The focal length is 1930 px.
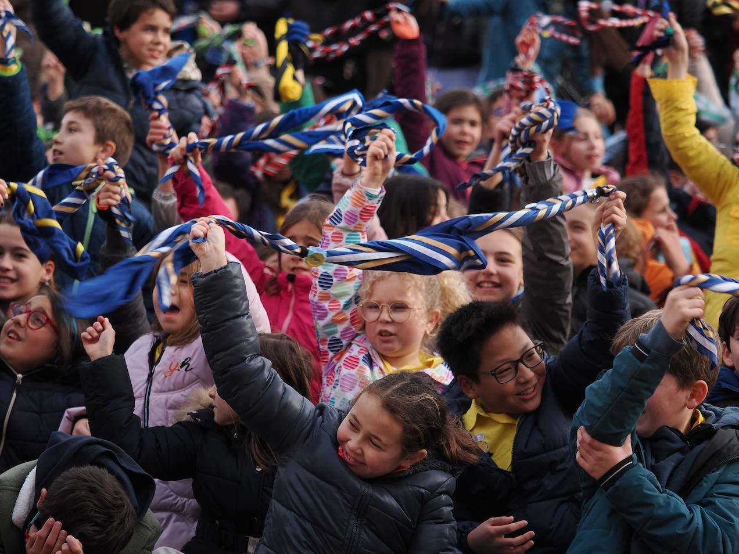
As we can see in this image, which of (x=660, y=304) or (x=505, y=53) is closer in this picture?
(x=660, y=304)

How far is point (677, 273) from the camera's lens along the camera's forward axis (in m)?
11.4

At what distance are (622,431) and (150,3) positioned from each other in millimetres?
6681

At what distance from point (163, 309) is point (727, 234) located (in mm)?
4615

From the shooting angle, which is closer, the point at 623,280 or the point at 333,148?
the point at 623,280

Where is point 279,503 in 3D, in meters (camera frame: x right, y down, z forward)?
(-0.28, 0.70, 5.97)

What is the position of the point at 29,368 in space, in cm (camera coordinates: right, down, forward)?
(-143, 38, 810)

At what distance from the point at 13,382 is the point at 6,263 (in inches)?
44.7

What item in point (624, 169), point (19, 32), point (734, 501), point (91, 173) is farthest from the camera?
point (19, 32)

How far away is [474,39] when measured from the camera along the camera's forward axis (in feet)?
66.8

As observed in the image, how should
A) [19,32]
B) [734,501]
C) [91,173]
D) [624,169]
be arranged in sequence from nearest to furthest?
[734,501] → [91,173] → [624,169] → [19,32]

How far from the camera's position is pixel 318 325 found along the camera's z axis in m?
7.80

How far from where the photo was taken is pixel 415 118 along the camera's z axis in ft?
41.9

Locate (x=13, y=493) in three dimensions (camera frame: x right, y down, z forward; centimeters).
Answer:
(-119, 73, 647)

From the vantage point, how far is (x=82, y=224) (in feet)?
31.4

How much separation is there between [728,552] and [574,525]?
996 mm

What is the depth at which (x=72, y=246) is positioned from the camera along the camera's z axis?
8073 millimetres

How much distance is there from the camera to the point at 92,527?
6.06 m

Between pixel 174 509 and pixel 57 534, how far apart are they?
139cm

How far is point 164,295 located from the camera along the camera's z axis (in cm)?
652

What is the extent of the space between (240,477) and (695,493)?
5.81 ft

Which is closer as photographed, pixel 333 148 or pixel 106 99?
pixel 333 148

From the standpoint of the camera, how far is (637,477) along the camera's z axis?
553 cm
